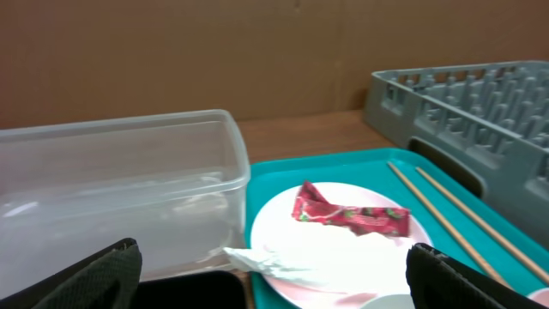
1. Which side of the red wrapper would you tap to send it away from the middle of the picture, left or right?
left
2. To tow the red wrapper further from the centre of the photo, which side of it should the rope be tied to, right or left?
right
